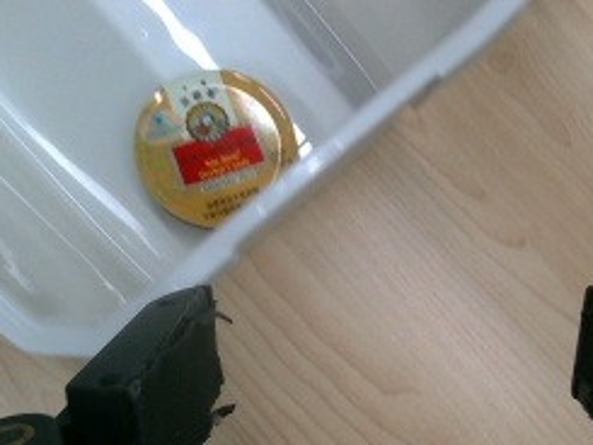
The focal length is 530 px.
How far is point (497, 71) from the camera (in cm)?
27.7
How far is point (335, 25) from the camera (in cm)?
26.2
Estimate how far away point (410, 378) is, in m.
0.267
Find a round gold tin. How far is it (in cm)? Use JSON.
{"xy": [214, 131], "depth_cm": 22.8}
